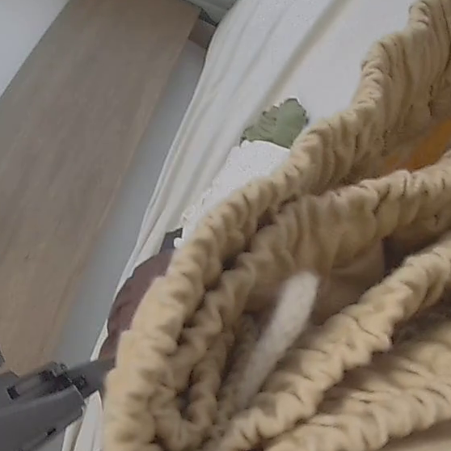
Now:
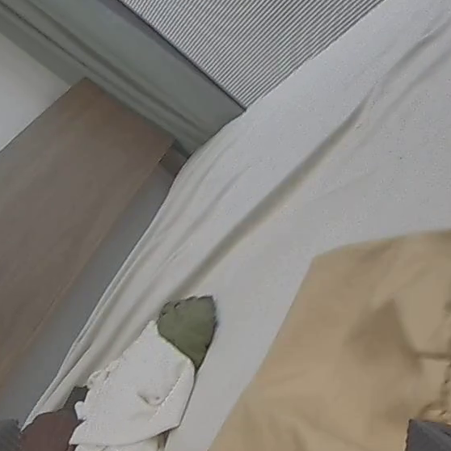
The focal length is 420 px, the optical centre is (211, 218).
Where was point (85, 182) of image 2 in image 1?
[123, 61]
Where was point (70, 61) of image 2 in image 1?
out of view
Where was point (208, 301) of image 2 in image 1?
[294, 101]
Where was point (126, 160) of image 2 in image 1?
[158, 34]
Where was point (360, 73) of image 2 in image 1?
out of view
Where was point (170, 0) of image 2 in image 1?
out of view
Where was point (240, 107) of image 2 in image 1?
out of view
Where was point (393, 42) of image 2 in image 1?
out of view
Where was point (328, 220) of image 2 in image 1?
out of view
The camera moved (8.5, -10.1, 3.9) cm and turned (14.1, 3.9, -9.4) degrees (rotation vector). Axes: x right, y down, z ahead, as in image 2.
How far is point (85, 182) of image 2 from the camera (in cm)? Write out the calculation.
Same point in image 1: (123, 61)
Lens distortion: too large to triangulate
Estimated depth ≈ 120.9 cm
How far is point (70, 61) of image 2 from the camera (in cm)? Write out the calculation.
Same point in image 1: out of view, so can't triangulate
Estimated depth ≈ 130.4 cm
